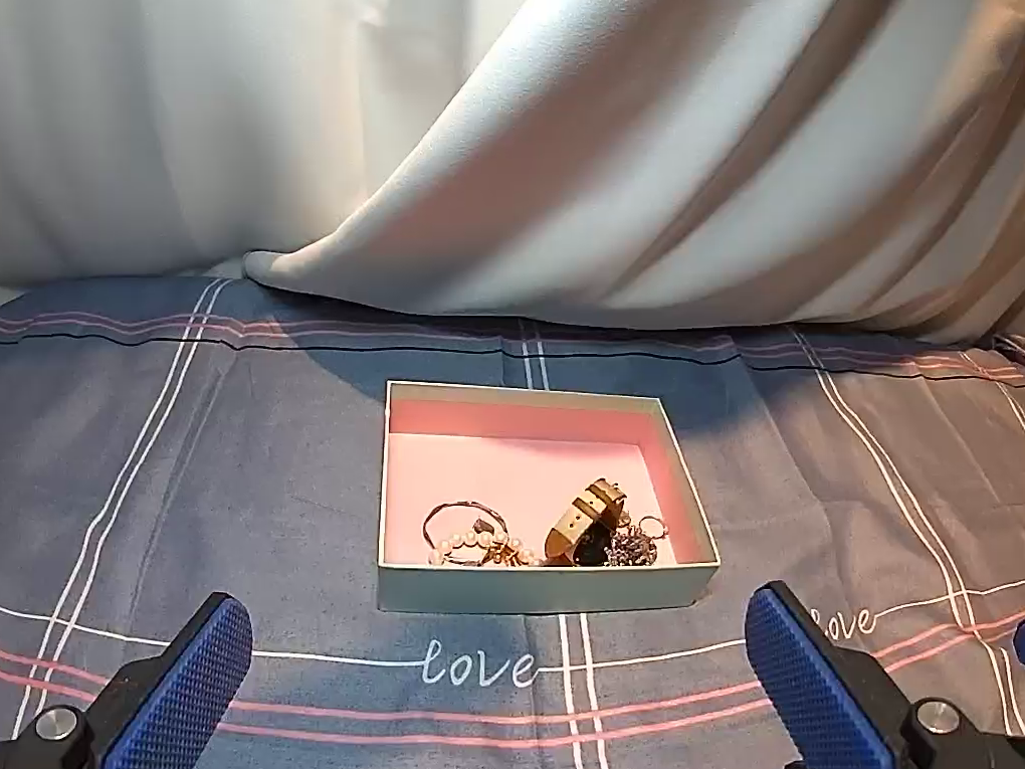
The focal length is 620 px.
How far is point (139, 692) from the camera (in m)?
0.076
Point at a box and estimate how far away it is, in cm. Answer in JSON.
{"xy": [520, 452], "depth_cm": 45.2}
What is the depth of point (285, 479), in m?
0.400
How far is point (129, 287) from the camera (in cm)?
54.5
